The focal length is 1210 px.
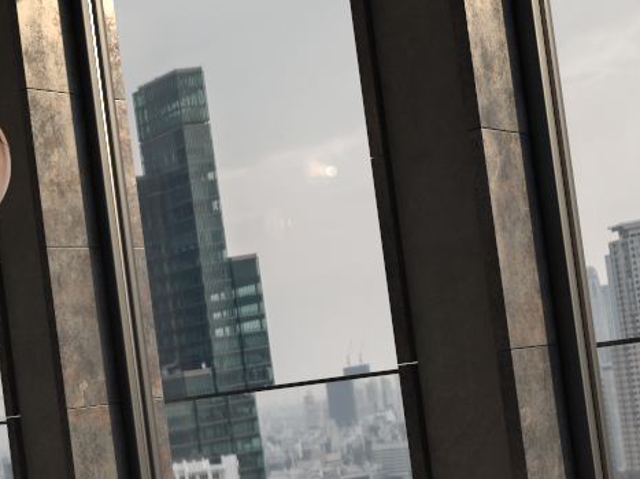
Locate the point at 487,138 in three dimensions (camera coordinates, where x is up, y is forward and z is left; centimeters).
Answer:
(27, 329, -45)

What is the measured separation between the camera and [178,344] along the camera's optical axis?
4469mm

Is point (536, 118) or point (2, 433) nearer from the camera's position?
point (536, 118)

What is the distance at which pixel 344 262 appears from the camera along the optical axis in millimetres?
3963

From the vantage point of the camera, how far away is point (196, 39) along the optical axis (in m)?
4.41

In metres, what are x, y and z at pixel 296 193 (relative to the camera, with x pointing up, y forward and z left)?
(0.15, 4.10, 0.08)

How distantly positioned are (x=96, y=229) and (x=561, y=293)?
201 cm

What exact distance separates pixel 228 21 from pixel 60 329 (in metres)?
1.27

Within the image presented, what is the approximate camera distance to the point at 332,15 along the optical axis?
13.1 feet

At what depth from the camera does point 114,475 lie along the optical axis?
4.53m

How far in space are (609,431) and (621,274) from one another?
44cm

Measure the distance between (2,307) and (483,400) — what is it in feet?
7.17

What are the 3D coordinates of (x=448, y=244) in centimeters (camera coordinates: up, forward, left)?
(-1, 338, -36)

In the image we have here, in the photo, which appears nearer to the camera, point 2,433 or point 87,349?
point 87,349

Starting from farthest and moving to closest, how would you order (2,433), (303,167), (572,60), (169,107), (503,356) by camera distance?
(2,433) > (169,107) > (303,167) > (572,60) > (503,356)

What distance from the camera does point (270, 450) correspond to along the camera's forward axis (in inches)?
164

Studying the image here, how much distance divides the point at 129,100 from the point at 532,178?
182cm

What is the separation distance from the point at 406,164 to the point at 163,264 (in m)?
1.37

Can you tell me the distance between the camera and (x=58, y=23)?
186 inches

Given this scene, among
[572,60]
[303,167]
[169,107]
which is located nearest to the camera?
[572,60]

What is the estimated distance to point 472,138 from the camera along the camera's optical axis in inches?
130

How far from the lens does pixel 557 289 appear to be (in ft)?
11.2

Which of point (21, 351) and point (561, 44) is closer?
point (561, 44)
